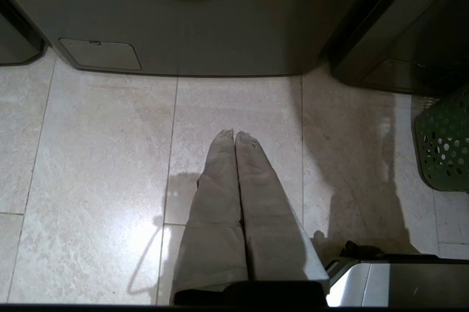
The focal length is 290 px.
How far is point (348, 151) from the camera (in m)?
0.717
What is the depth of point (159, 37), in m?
0.579
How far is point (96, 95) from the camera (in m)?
0.736
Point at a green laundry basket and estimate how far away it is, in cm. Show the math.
Pixel: (450, 124)
Edges: (450, 95), (450, 190)
Size in the image = 190 - 95 = 95 px
True size ~ 21.5 cm
Depth = focal length * true size / size in the image = 290 * 21.5 / 95 = 65.6 cm
